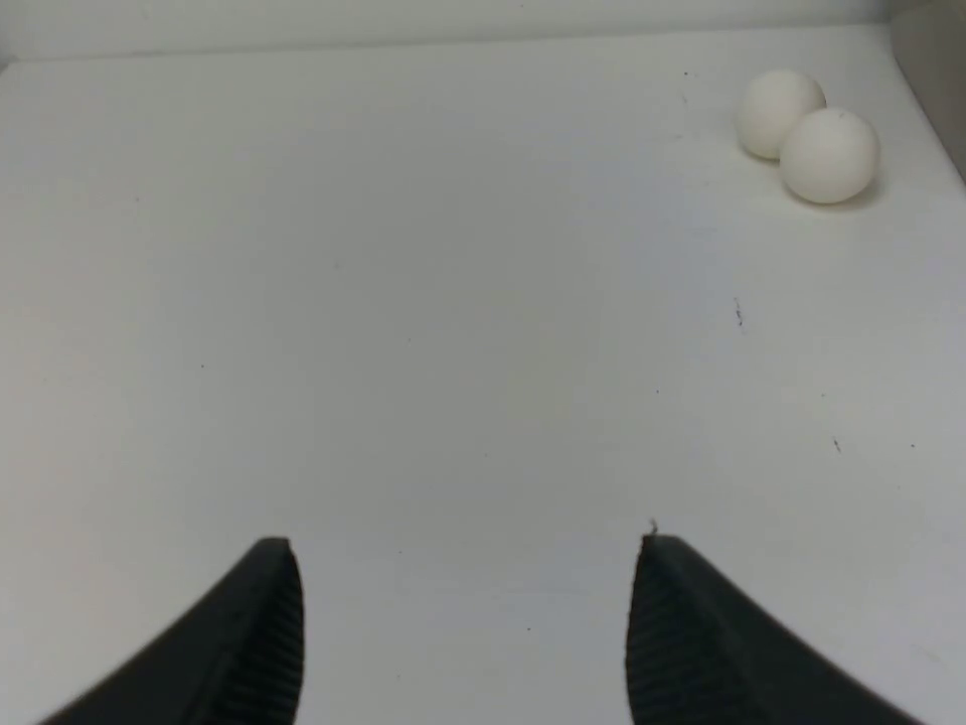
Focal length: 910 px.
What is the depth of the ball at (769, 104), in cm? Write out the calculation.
Actual span ≈ 2.9 cm
Edges: (748, 85), (793, 127)
Apparent span = sqrt((793 - 748)^2 + (127 - 85)^2) = 62 px
Distance from the camera = focal length * actual span / apparent span = 910 * 2.9 / 62 = 42.6 cm
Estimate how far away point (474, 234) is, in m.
0.403
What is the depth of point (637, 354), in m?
0.341
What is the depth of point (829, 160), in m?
0.380
